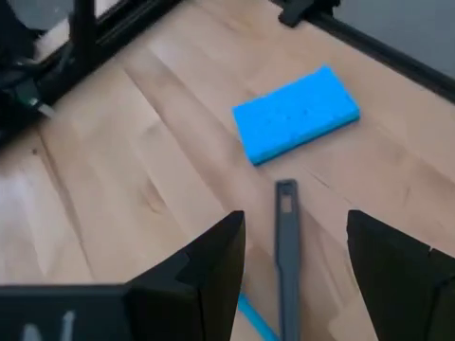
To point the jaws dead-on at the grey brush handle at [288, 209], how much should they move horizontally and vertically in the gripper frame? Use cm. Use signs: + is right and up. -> [0.4, -5.9]
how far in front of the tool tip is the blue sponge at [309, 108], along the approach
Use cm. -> 18.0
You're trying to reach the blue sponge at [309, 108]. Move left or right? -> right
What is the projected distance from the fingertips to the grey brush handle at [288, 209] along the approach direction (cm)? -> 13.0
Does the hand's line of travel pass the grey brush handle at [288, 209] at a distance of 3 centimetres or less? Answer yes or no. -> no
